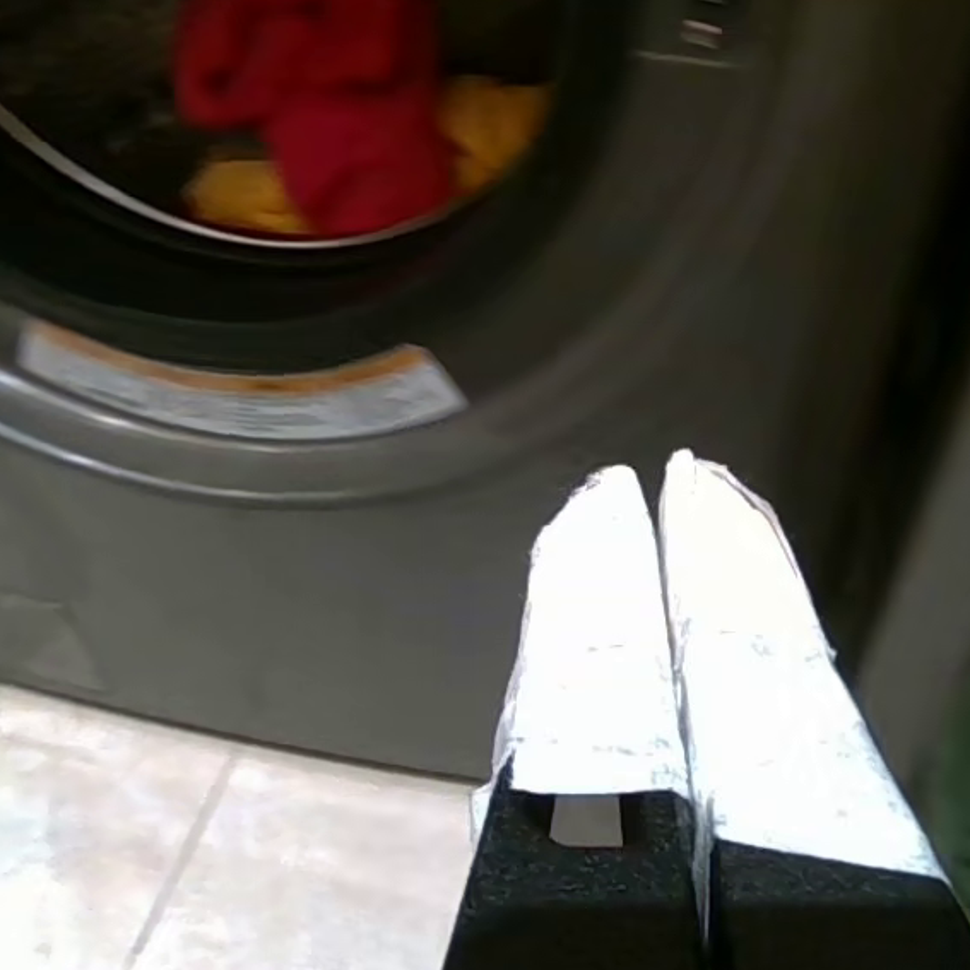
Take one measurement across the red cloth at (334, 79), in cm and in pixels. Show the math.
Physical size ≈ 15.3 cm
Opposite edges: (175, 79), (440, 79)
Size in the image = 440 - 175 = 265 px
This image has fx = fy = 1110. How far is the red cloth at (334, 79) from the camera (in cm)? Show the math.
Depth = focal length · physical size / size in the image = 1110 · 15.3 / 265 = 64.1 cm
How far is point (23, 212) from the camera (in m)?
0.579
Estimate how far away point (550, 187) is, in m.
0.456
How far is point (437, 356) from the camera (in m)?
0.534
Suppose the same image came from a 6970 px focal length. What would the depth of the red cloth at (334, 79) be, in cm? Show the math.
Depth = focal length · physical size / size in the image = 6970 · 15.3 / 265 = 402.4 cm
